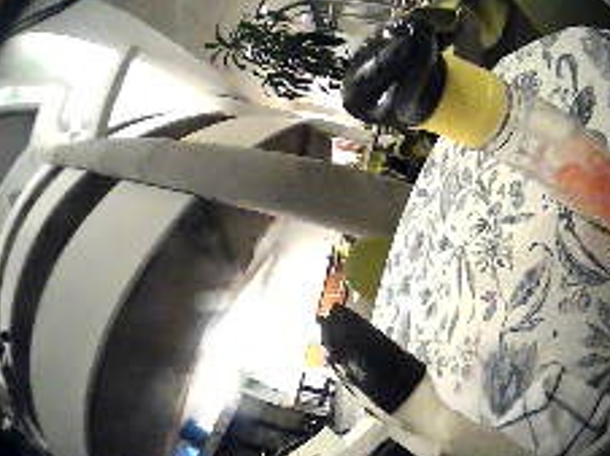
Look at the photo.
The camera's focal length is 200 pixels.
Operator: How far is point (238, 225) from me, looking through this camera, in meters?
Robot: 2.8
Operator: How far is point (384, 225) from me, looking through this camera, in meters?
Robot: 1.7
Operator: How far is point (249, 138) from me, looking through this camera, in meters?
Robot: 3.0
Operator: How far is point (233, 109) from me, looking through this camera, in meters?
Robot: 4.6
